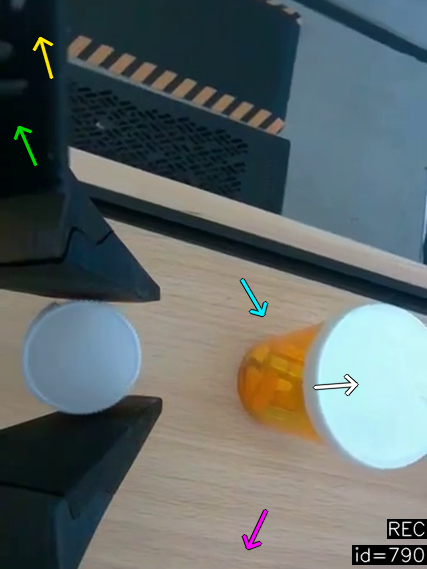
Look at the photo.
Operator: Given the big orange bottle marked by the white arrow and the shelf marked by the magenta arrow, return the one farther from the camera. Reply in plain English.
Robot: Between the big orange bottle marked by the white arrow and the shelf marked by the magenta arrow, the one lying at greater depth is the shelf.
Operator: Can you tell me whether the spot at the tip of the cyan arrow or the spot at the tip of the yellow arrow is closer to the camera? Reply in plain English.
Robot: Of the spot at the tip of the cyan arrow and the spot at the tip of the yellow arrow, the camera is closer to the spot at the tip of the yellow arrow.
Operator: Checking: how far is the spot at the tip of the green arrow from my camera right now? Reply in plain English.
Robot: From the viewpoint of this photo, the spot at the tip of the green arrow is 37 millimeters away.
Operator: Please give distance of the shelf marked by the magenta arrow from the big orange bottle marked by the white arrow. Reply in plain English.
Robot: In the real scene, the shelf marked by the magenta arrow and the big orange bottle marked by the white arrow are separated by 93 millimeters, point to point.
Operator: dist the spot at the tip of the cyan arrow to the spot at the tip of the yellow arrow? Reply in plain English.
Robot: From the spot at the tip of the cyan arrow to the spot at the tip of the yellow arrow it is 139 millimeters.
